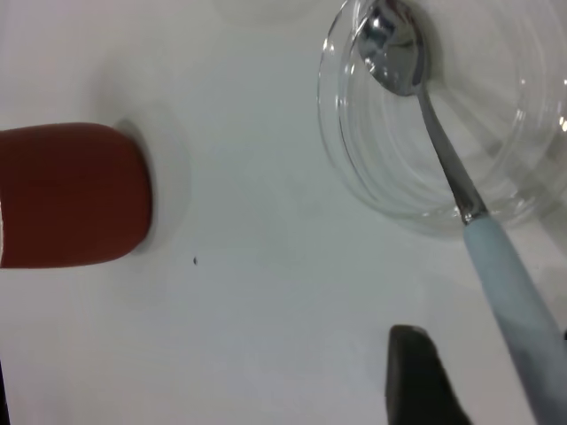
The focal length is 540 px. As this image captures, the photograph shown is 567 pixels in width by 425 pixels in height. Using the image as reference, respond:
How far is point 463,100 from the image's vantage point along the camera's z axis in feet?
0.557

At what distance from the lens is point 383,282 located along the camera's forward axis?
0.203 m

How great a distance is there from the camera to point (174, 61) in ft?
1.018

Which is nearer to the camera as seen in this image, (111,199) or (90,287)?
(111,199)

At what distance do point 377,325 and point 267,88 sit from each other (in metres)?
0.116

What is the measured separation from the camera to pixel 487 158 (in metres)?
0.165

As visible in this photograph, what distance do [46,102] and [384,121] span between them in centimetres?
41.2

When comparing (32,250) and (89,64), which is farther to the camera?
(89,64)

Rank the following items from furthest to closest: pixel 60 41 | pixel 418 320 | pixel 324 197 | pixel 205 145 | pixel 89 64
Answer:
pixel 60 41
pixel 89 64
pixel 205 145
pixel 324 197
pixel 418 320

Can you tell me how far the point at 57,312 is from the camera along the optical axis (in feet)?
1.825

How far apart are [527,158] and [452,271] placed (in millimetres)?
44

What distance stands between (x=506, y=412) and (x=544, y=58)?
10.6cm

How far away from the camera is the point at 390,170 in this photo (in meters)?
0.195

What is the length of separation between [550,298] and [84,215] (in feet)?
0.832

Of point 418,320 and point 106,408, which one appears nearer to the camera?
point 418,320

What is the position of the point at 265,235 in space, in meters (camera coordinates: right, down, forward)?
(-0.007, 0.009, 0.259)

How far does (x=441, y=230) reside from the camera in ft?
0.594

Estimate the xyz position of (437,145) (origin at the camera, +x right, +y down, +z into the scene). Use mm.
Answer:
(52, -24, 178)

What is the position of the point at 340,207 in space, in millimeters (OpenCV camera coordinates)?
(25, -4, 217)

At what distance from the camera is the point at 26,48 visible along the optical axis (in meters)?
0.546

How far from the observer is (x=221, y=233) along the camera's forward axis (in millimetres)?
290

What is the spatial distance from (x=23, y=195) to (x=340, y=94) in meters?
0.188

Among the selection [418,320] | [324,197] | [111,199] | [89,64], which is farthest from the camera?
[89,64]
